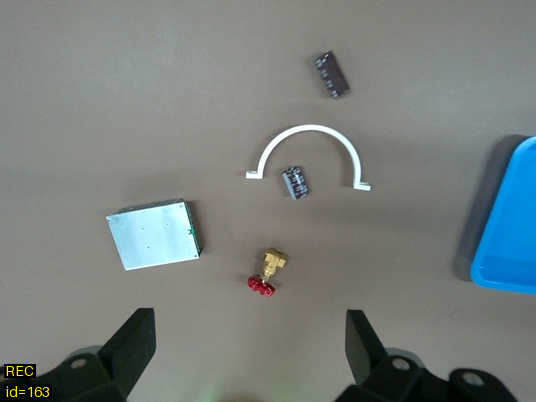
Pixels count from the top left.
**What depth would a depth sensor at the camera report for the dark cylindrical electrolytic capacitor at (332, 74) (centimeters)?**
Looks like 46.6 cm.

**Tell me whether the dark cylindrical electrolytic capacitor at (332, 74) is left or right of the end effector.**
Going by the photo, right.

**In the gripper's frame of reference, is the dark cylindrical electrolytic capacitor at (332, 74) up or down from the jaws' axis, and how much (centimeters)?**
The dark cylindrical electrolytic capacitor at (332, 74) is 22.2 cm up.

